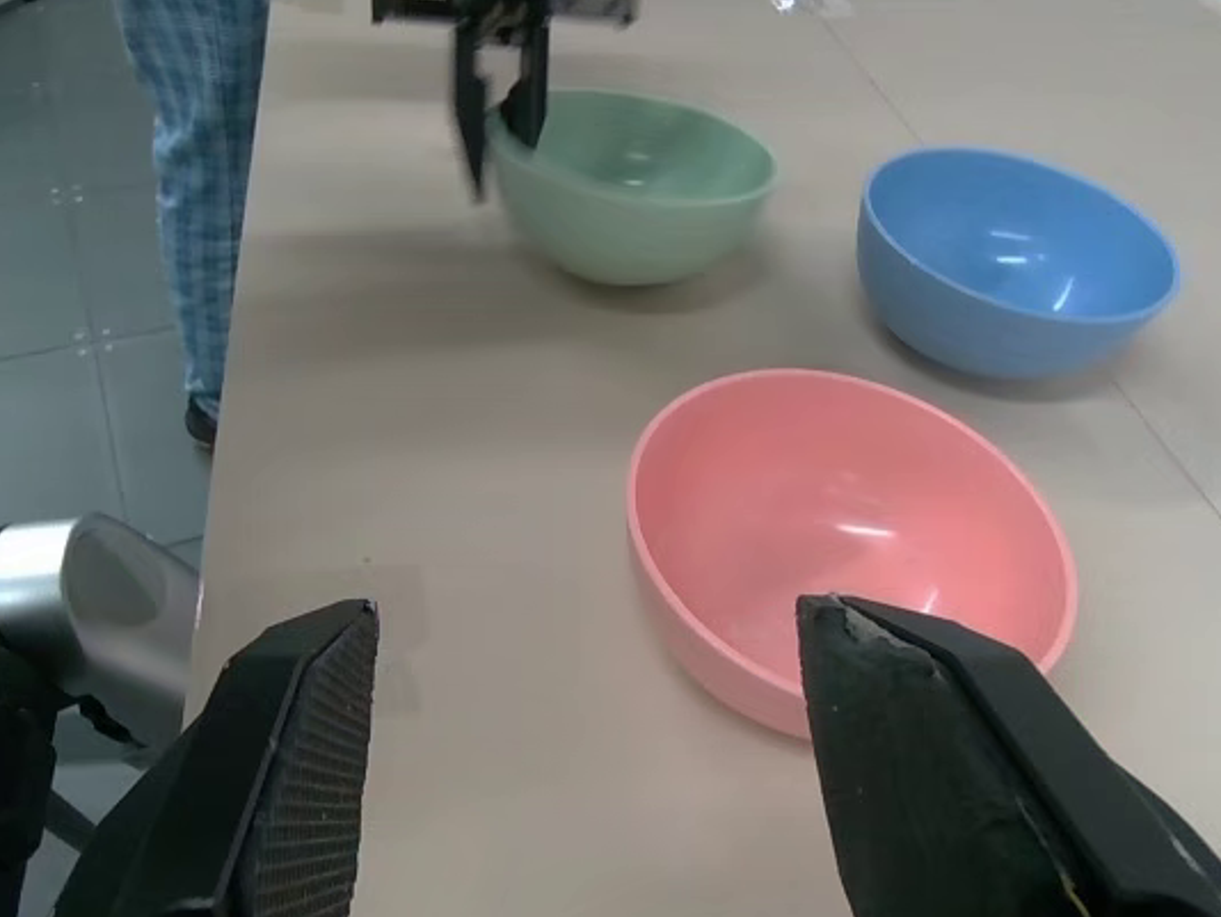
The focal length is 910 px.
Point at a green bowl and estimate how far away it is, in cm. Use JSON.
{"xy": [682, 179], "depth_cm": 40.9}
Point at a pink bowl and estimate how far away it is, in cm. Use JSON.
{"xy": [778, 483], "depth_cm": 31.6}
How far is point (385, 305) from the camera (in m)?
0.395
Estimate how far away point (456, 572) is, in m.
0.308
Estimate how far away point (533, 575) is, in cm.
30.9
